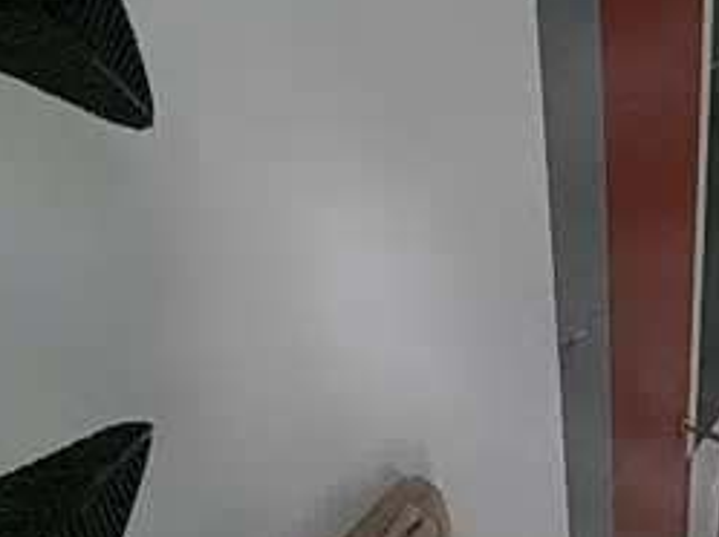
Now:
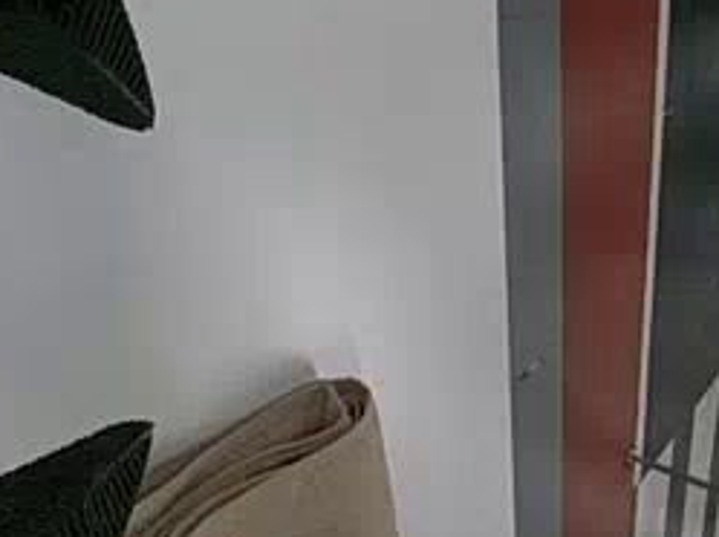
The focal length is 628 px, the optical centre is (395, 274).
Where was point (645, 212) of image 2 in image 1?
[693, 172]
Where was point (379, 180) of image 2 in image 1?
[409, 101]
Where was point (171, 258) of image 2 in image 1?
[182, 180]
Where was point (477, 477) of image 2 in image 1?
[526, 431]
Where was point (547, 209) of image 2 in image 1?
[589, 171]
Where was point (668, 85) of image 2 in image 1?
[715, 36]
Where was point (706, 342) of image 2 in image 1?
out of view
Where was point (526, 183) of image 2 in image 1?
[567, 144]
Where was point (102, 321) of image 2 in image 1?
[109, 249]
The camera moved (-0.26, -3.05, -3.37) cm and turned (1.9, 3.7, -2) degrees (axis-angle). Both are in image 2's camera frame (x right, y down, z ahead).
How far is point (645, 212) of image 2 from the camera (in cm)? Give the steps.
Same point in image 1: (693, 172)
Lens distortion: small
Without the rotation = (693, 172) rotated by (-1.9, -3.7, 2) degrees = (646, 205)
Shift in y = 205 − 212 = -7 px, too small to triangulate
Depth ≈ 294.1 cm
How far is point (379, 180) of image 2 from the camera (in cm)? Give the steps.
Same point in image 1: (409, 101)
Lens distortion: small
Without the rotation = (409, 101) rotated by (-1.9, -3.7, 2) degrees = (374, 123)
Shift in y = 123 − 180 = -57 px
Pixels from centre = 123 − 274 = -151 px
Depth = (focal length × move down − pixels from centre × move ahead) / shift = (628 × (-3.05) − (-151) × (-3.37)) / (-57) = (-1915.4 − 508.87) / (-57) = -2424.27 / (-57) = 42.5 cm
